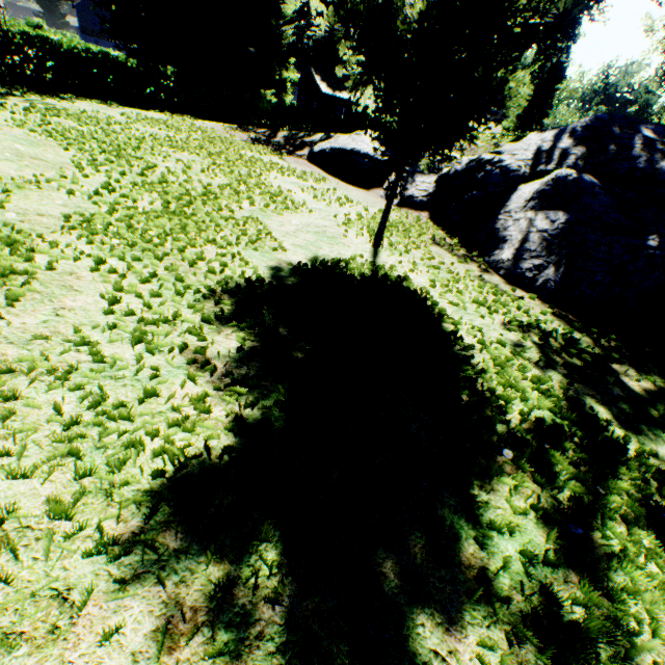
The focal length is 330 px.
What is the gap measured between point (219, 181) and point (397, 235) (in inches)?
154

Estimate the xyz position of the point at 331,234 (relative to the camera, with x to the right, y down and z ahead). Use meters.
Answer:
(-0.01, -1.73, 5.87)

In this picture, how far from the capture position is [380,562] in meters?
1.72

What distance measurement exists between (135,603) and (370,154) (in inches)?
438

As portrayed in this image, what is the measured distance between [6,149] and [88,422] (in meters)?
6.30

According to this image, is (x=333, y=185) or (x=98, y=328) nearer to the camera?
(x=98, y=328)

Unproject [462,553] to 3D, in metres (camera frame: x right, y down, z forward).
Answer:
(0.73, 1.23, 1.85)

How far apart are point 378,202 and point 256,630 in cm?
909

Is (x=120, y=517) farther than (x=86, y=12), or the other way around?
(x=86, y=12)

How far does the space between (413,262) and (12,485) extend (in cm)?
521

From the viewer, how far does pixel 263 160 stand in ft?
32.3

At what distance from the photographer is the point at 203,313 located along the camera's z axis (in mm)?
2971

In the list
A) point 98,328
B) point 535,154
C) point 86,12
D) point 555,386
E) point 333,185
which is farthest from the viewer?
point 86,12

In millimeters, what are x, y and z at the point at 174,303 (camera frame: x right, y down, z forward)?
(-1452, -262, 3047)

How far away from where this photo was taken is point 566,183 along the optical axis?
5957mm

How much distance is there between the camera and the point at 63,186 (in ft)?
15.7

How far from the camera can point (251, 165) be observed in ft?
29.0

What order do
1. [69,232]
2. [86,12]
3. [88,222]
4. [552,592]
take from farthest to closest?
[86,12] > [88,222] > [69,232] > [552,592]

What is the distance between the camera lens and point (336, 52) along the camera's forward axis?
55.2 meters

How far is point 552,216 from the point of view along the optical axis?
5863 millimetres

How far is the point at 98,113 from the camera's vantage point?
10.0 meters

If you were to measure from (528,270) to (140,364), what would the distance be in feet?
19.6

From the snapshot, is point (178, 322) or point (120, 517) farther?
point (178, 322)
